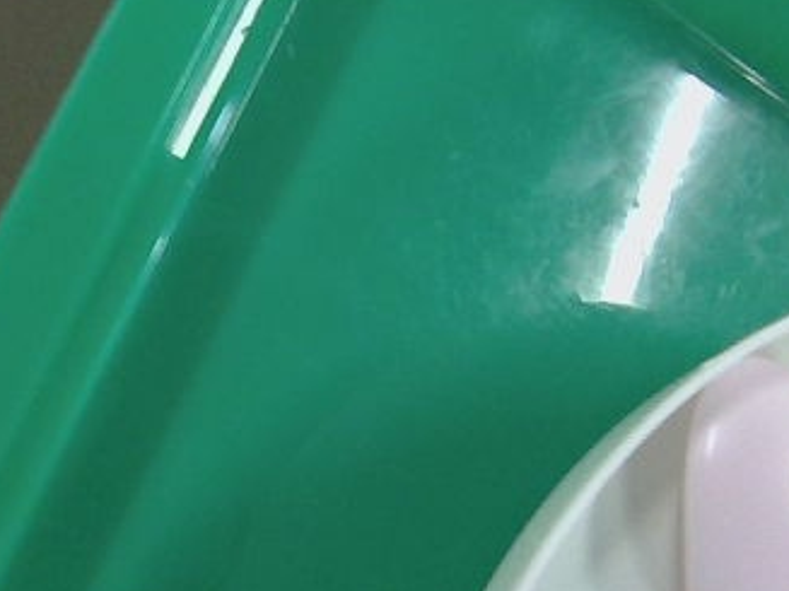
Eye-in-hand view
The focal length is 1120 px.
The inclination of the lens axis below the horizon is 66 deg.
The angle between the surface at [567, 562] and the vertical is 85 deg.
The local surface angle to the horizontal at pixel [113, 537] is 1 deg.
